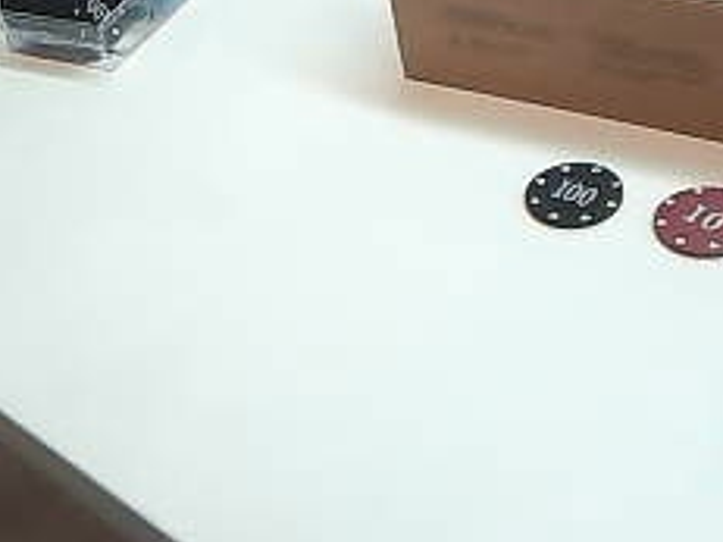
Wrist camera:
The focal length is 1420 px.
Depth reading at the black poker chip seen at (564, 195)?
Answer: Roughly 22.4 in from the viewpoint.
